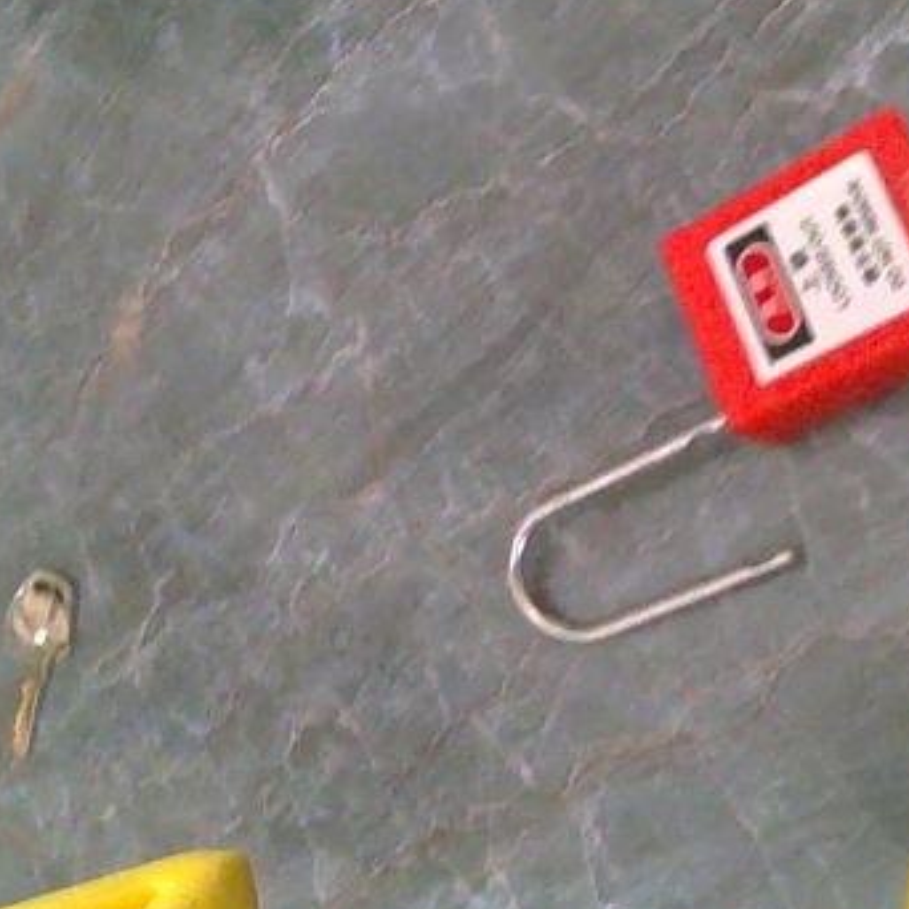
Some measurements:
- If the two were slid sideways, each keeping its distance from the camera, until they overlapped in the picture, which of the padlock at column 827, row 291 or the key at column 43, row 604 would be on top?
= the padlock
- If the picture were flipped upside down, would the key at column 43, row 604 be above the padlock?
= yes
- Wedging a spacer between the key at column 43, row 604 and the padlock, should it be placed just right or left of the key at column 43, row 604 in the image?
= right
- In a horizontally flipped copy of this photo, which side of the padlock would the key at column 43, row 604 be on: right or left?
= right
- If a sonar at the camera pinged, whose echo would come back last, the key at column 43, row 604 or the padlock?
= the key
